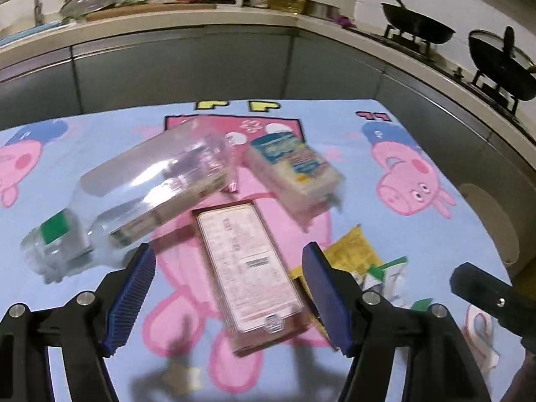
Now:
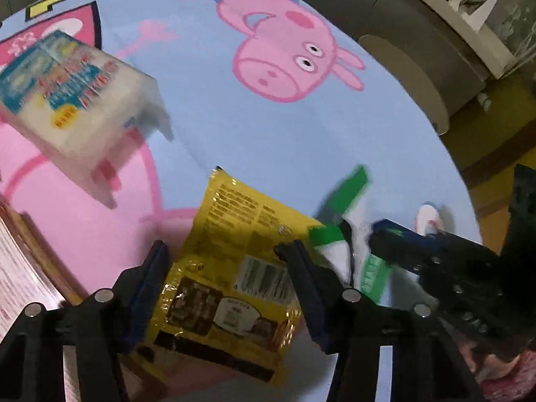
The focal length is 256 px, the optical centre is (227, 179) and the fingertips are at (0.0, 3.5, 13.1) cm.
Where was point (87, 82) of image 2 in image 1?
[314, 167]
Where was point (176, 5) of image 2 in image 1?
[346, 139]
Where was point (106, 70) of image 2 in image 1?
[323, 166]
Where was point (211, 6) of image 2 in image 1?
[367, 146]
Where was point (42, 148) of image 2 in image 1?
[271, 190]
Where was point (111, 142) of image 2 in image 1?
[316, 201]
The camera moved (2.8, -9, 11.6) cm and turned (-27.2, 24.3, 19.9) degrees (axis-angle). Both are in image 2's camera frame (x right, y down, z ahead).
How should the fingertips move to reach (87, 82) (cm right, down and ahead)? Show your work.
Match in image 1: (314, 167)
Lens distortion: too large to triangulate
Estimated depth ≈ 11.2 cm
Right of the camera ≈ -7.3 cm
Down from the camera ≈ -5.0 cm
Offset = (right, down, depth) - fingertips = (-7.3, -5.0, 11.2) - (0.0, 3.5, 13.1) = (-7.3, -8.5, -1.9) cm
If I closed now, would that point be between the fingertips? no
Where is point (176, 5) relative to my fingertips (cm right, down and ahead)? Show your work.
Match in image 1: (346, 139)
Lens distortion: too large to triangulate
Estimated depth ≈ 20.6 cm
Right of the camera ≈ -5.0 cm
Down from the camera ≈ -17.0 cm
Offset = (right, down, depth) - fingertips = (-5.0, -17.0, 20.6) - (0.0, 3.5, 13.1) = (-5.0, -20.5, 7.5) cm
If I closed now, would that point be between the fingertips? no
